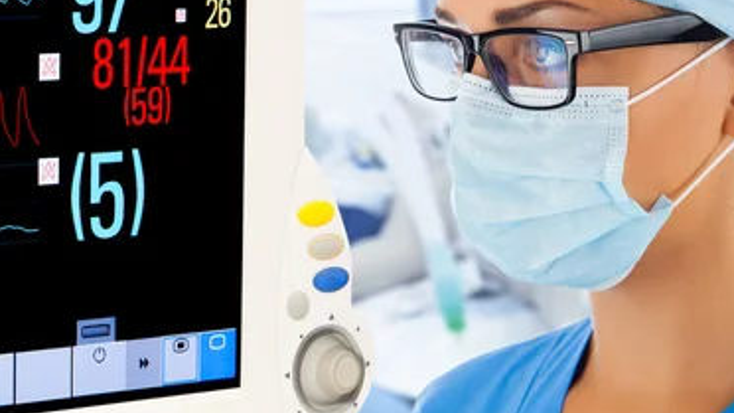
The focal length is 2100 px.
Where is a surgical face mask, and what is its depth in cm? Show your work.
Position in the image: (555, 184)
Endpoints: (452, 145), (663, 224)
Span in the image = √((663 - 452)² + (224 - 145)²) = 225 px
Physical span ≈ 11.9 cm
Depth = focal length × physical span / span in the image = 2100 × 11.9 / 225 = 111.1 cm
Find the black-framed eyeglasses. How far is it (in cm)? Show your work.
Position in the image: (529, 54)
Endpoints: (407, 66), (723, 34)
Span in the image = √((723 - 407)² + (66 - 34)²) = 318 px
Physical span ≈ 16.7 cm
Depth = focal length × physical span / span in the image = 2100 × 16.7 / 318 = 110.3 cm
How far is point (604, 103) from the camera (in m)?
1.090
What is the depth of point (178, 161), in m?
0.883
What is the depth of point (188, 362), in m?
0.893
